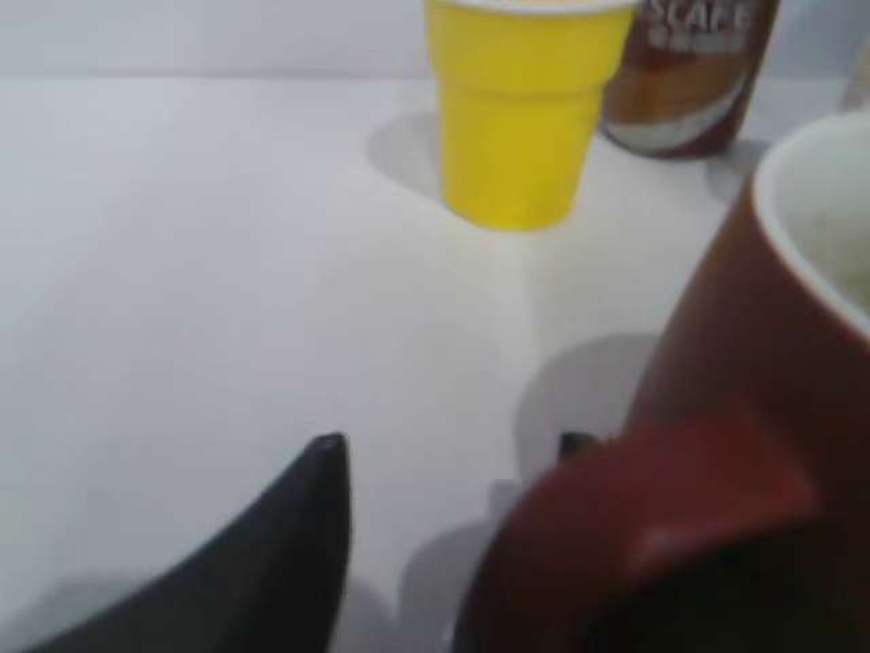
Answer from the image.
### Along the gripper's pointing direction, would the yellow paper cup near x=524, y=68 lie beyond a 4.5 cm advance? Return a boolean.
true

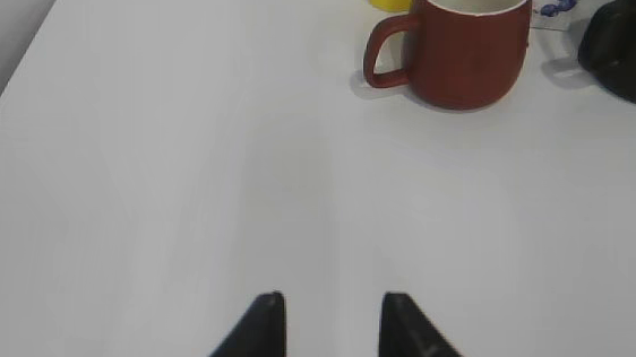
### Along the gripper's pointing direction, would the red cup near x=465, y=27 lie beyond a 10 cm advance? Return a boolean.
true

